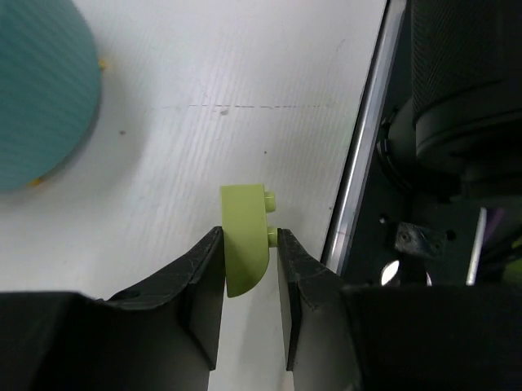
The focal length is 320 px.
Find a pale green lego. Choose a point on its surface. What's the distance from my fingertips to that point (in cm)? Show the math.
Where the fingertips would meet: pixel (250, 234), depth: about 14.9 cm
Pale green lego: pixel (242, 236), depth: about 14.1 cm
Forward = object depth - fingertip depth = 14.1 - 14.9 = -0.8 cm
Right of the fingertips: about -0.3 cm
Down from the fingertips: about 0.0 cm
Straight-line distance = sqrt(forward^2 + right^2 + down^2) = sqrt((-0.8)^2 + (-0.3)^2 + 0.0^2) = 0.9 cm
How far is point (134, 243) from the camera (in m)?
0.201
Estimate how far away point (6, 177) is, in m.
0.178
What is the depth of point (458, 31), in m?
0.081
